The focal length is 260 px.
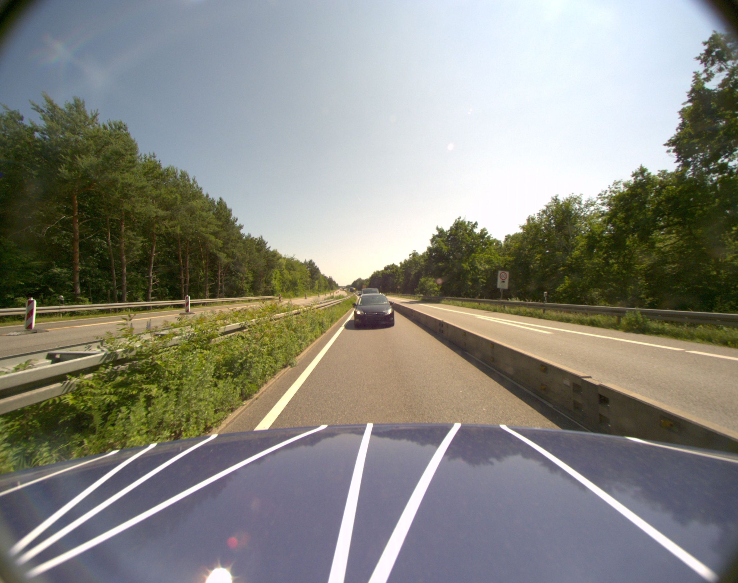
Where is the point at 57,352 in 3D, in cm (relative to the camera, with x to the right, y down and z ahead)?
(-797, 148, 661)

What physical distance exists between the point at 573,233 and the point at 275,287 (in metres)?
52.5

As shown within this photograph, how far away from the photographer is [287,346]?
5.28 metres

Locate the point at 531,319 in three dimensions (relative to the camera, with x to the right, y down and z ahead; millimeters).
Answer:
(8563, 1328, 13781)

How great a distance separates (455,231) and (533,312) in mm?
24920

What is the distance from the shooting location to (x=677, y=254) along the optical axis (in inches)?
787

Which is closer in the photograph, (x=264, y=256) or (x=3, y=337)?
(x=3, y=337)

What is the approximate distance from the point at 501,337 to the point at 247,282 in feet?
156

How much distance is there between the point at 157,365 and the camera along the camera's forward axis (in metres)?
3.33

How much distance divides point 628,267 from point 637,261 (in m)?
0.77

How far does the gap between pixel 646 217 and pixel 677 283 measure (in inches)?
225

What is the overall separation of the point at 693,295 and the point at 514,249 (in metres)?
21.8

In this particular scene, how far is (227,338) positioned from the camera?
4.97 m

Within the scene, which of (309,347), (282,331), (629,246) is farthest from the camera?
(629,246)

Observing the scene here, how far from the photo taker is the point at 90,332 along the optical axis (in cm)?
997

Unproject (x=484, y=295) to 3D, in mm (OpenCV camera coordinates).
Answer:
(16843, 105, 38346)

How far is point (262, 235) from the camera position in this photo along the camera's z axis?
2058 inches

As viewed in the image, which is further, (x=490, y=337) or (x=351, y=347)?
(x=490, y=337)

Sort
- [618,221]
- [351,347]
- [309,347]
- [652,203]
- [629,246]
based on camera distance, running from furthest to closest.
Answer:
[618,221]
[629,246]
[652,203]
[351,347]
[309,347]

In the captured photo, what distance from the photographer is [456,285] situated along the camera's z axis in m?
33.8

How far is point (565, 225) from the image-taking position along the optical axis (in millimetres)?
30777

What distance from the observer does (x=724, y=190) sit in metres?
15.0

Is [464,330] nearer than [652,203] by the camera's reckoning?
Yes
